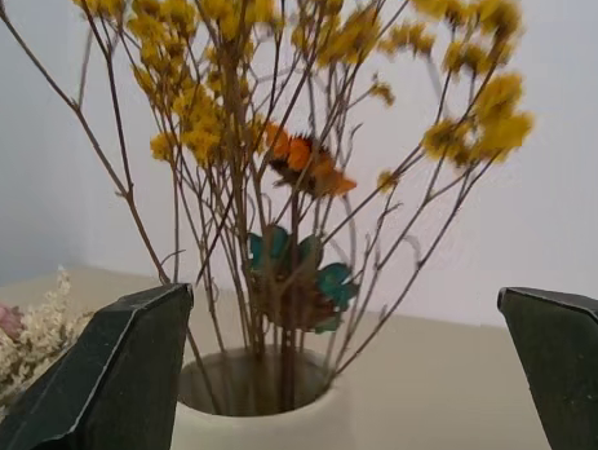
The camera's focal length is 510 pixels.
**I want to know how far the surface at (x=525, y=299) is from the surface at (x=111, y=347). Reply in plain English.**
As the crow flies, the surface at (x=525, y=299) to the surface at (x=111, y=347) is 0.073 metres.

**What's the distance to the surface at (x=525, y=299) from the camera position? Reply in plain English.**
The distance between the lens and the surface at (x=525, y=299) is 0.094 metres.

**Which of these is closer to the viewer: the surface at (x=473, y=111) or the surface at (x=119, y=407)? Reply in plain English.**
Of the surface at (x=119, y=407) and the surface at (x=473, y=111), the one nearer the lens is the surface at (x=119, y=407).

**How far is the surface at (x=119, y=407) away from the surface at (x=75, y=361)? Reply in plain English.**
Straight-line distance, the surface at (x=119, y=407) to the surface at (x=75, y=361): 0.008 metres.

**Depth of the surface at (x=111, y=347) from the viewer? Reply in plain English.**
Seen from the camera, the surface at (x=111, y=347) lies at a depth of 0.068 metres.

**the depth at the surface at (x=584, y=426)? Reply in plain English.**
From where the picture was taken, the surface at (x=584, y=426) is about 0.074 metres away.

